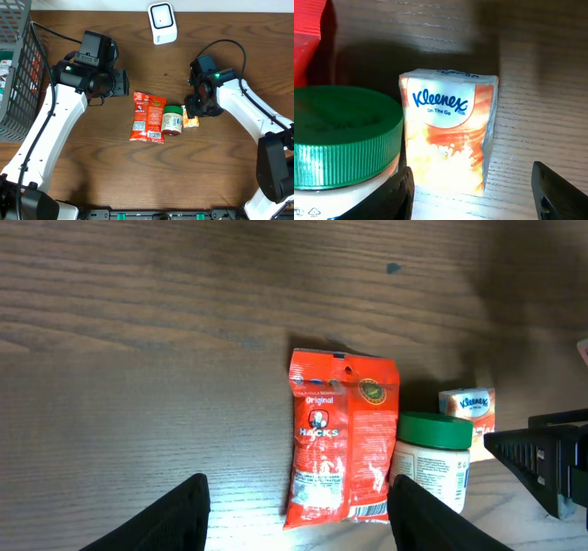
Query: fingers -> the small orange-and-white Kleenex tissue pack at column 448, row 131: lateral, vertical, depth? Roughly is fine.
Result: 0.01 m left, 0.02 m up, 0.02 m forward
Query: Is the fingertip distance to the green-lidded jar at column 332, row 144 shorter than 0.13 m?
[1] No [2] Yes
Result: [2] Yes
